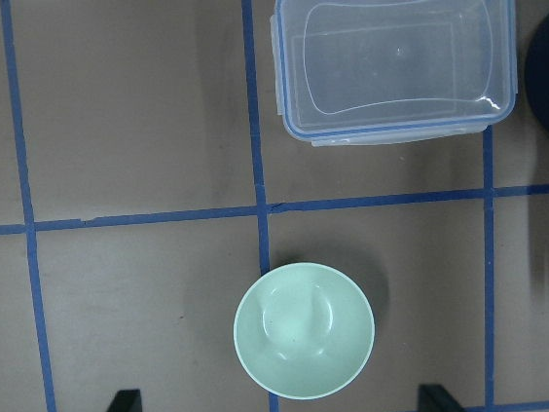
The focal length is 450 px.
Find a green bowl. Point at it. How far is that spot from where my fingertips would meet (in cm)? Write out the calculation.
Where the fingertips would meet: pixel (277, 399), depth ≈ 16.0 cm
Green bowl: pixel (303, 328), depth ≈ 48.1 cm
Forward = object depth - fingertip depth = 48.1 - 16.0 = 32.1 cm
Right of the fingertips ≈ 4.9 cm
Down from the fingertips ≈ 4.5 cm
Straight-line distance = √(forward² + right² + down²) = √(32.1² + 4.9² + 4.5²) = 32.8 cm
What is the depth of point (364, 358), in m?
0.435
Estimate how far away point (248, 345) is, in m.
0.454
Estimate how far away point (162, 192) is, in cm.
46.9
